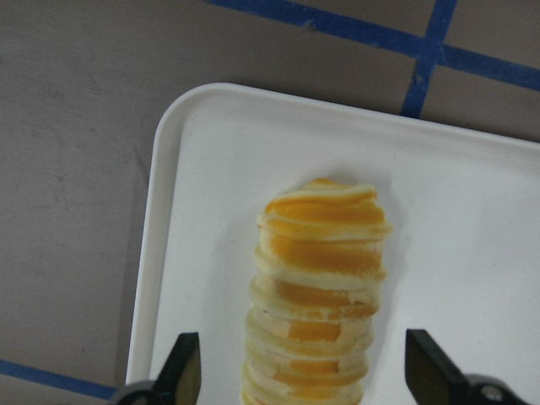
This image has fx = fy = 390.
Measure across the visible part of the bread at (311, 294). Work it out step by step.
Real size ≈ 6.4 cm
Edges: (249, 287), (380, 302)
Apparent size = √((380 − 249)² + (302 − 287)²) = 132 px
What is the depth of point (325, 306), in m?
0.176
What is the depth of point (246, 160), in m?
0.205
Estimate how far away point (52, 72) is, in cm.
20.0
